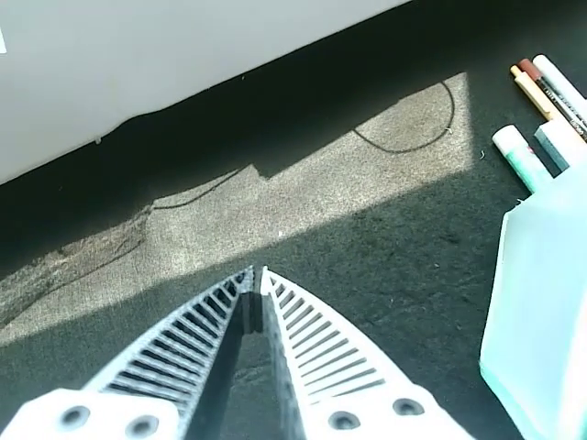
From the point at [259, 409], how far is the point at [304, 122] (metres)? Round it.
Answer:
0.26 m
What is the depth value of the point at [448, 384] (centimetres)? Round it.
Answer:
31 cm
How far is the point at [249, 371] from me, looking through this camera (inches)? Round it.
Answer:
14 in
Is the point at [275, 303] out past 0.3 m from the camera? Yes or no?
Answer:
No
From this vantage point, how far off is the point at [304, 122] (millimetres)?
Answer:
404 mm
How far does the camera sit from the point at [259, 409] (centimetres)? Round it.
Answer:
34 cm
